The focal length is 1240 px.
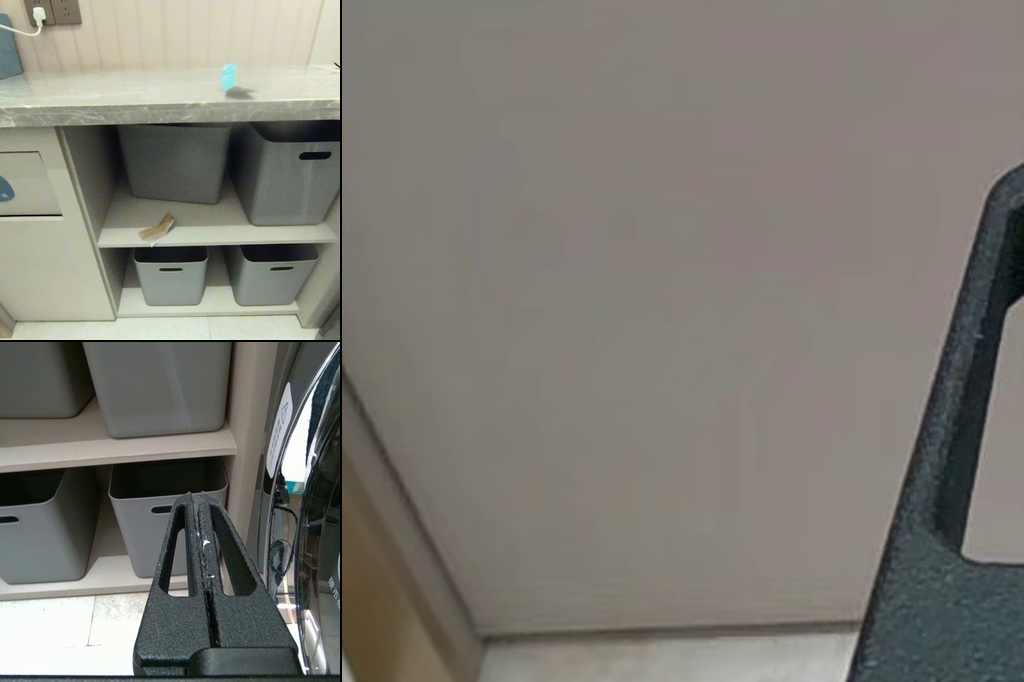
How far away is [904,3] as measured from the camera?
20.15 inches

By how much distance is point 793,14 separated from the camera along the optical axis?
529mm

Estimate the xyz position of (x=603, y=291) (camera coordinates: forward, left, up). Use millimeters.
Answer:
(684, 38, 27)

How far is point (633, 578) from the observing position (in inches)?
35.40

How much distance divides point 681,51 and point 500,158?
11.7 centimetres

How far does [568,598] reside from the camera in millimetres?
933

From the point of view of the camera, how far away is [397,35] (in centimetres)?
58.0

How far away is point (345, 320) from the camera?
0.737 meters

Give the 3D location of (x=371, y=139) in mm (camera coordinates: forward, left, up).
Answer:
(632, 144, 98)

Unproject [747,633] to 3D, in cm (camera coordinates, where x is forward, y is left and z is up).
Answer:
(91.8, -5.2, -21.0)

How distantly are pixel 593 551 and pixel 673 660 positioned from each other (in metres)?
0.106

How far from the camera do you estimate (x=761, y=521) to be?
32.43 inches

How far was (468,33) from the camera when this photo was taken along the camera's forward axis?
57.2 centimetres

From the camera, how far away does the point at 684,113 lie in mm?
581

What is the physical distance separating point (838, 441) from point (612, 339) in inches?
5.82

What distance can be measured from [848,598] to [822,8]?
479 mm
